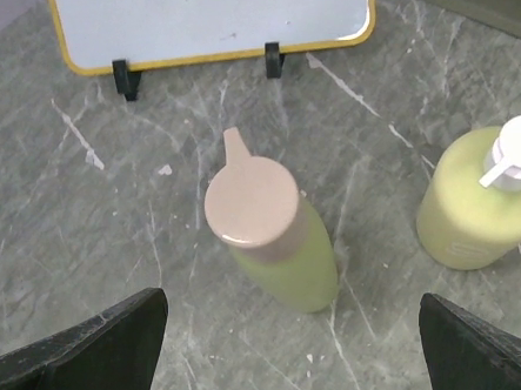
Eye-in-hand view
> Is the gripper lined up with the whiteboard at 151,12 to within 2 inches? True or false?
False.
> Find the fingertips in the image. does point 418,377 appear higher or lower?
Lower.
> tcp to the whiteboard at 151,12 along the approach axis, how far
35.4 centimeters.
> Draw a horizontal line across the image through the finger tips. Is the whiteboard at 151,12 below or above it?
Above.
